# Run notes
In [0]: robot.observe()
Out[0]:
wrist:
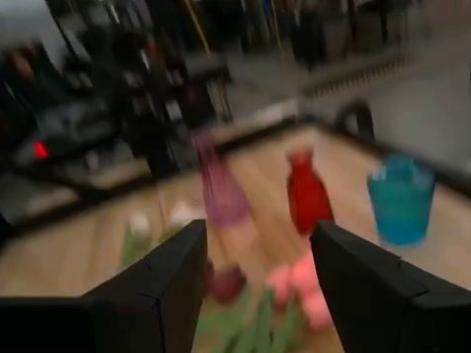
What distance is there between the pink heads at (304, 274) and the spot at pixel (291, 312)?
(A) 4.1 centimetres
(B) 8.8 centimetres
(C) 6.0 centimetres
A
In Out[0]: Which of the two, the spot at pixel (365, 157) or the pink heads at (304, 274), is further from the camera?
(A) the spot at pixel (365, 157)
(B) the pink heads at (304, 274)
A
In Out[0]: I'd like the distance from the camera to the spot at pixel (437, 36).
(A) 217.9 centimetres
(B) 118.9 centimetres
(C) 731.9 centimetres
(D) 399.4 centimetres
D
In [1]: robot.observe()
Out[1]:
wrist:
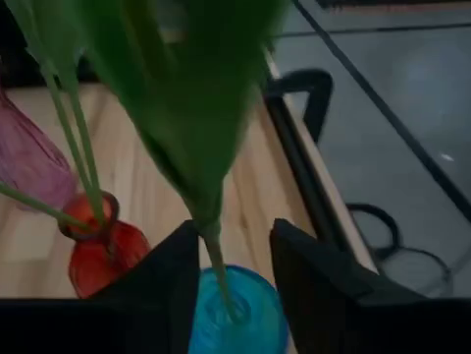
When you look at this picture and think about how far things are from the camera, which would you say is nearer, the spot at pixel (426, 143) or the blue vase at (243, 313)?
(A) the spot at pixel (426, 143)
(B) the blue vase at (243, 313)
B
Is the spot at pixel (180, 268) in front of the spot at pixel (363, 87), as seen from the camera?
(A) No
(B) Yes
B
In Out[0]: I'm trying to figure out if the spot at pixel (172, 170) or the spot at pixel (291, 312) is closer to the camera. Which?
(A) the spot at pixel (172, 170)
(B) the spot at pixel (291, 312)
B
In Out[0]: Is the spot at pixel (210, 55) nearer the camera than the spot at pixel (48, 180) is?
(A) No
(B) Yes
A
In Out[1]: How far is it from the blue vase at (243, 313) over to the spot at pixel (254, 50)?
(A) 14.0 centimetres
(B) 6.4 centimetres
A
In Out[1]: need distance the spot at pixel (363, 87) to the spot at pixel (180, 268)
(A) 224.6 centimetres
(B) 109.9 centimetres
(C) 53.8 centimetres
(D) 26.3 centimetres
A
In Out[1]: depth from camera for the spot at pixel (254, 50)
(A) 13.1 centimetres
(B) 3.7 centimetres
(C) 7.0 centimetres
C
